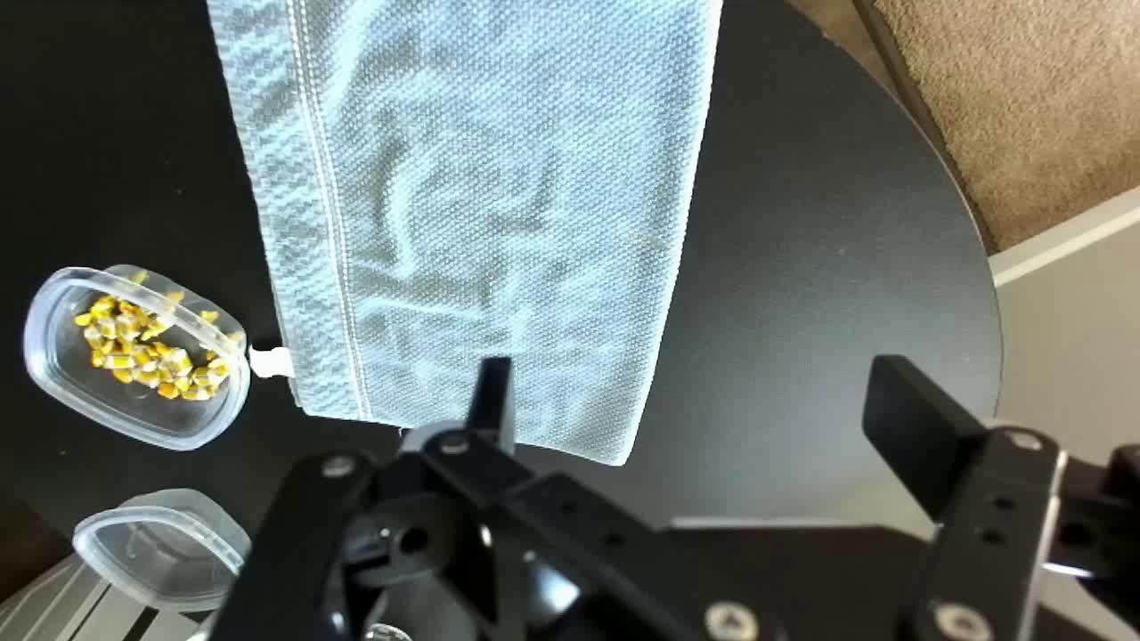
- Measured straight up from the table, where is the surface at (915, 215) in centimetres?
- Around 0.0 cm
